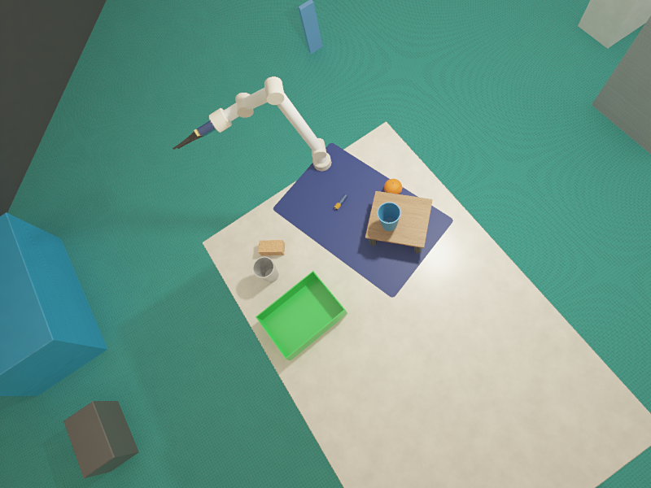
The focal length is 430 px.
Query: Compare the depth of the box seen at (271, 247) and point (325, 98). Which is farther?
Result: point (325, 98)
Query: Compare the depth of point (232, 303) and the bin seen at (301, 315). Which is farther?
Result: point (232, 303)
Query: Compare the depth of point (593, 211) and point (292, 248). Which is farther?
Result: point (593, 211)
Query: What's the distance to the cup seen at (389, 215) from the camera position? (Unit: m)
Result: 1.47
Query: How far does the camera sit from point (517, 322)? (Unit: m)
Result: 1.38
